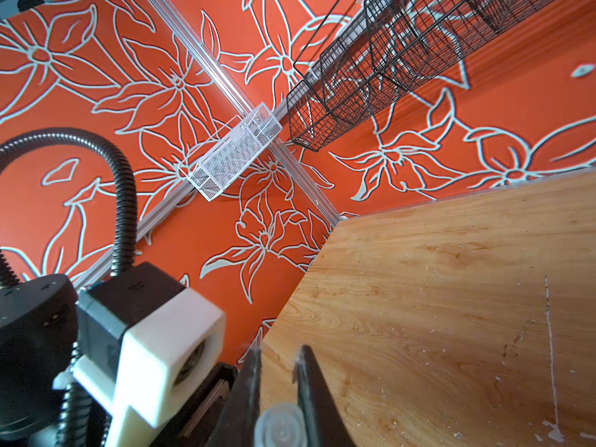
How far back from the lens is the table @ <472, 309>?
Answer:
The table @ <472, 309> sits about 0.380 meters away.
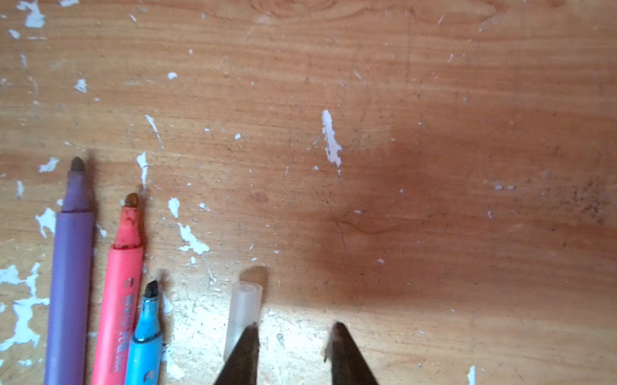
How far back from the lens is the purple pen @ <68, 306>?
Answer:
The purple pen @ <68, 306> sits about 0.122 meters away.
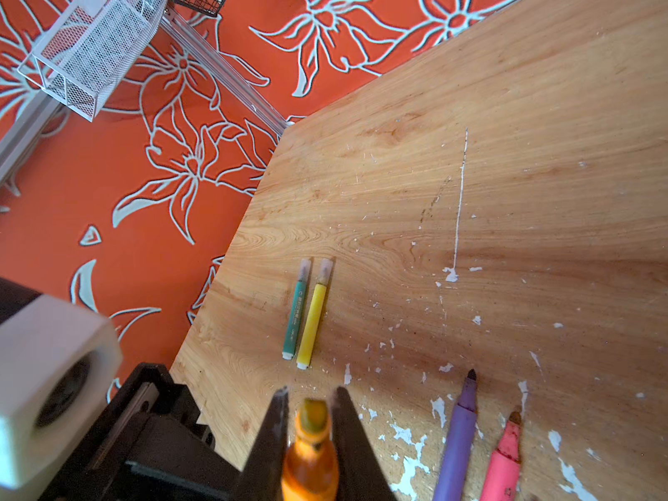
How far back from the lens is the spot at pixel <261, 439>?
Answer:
The spot at pixel <261, 439> sits about 0.070 meters away.
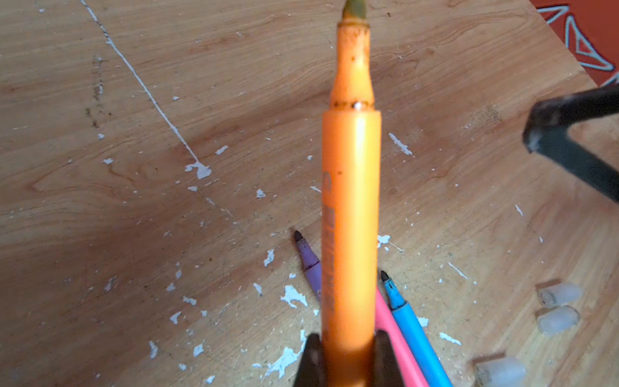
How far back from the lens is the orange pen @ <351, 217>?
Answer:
The orange pen @ <351, 217> sits about 0.076 meters away.
